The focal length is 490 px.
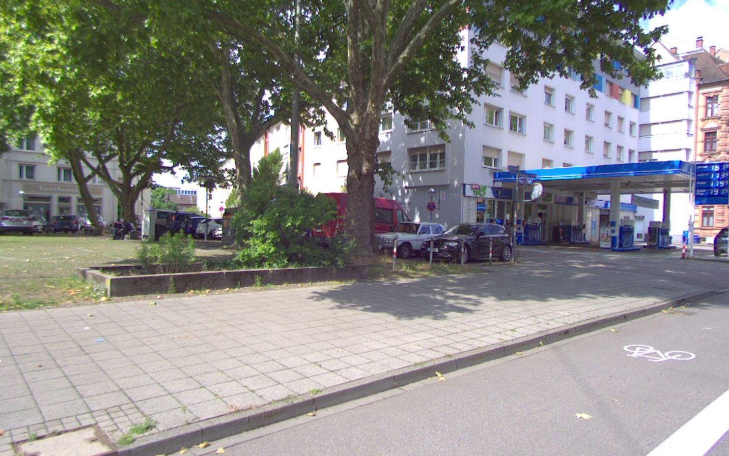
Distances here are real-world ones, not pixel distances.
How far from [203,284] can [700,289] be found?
1170cm

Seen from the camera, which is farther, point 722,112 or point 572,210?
point 722,112

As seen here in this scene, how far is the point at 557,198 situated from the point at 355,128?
3018cm

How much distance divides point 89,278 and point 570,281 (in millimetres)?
11150

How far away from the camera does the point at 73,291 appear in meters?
7.82

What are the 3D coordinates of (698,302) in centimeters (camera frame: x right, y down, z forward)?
(734, 158, 1111)

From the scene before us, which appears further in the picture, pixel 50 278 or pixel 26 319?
pixel 50 278

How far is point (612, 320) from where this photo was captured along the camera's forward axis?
8426mm

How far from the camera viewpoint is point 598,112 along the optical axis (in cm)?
4559

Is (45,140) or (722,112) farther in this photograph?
(722,112)

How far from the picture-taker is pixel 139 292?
7925 mm

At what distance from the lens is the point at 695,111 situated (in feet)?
166

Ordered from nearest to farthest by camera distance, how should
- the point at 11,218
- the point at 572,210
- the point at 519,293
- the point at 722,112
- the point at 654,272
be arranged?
the point at 519,293
the point at 654,272
the point at 11,218
the point at 572,210
the point at 722,112

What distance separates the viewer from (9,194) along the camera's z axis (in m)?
49.0

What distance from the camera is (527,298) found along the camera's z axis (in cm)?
980

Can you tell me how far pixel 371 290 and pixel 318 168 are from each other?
3645cm

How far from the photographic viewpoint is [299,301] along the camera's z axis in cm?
815

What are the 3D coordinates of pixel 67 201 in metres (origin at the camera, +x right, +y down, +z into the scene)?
(-33.20, -2.81, 52.92)

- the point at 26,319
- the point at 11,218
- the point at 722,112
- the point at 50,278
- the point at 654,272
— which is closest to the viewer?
the point at 26,319

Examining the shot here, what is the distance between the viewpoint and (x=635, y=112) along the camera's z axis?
170 feet

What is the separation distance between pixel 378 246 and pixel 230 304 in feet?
37.3

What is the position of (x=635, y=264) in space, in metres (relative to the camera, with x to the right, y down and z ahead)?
(10.32, 1.33, 19.13)

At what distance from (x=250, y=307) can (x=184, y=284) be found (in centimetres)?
174
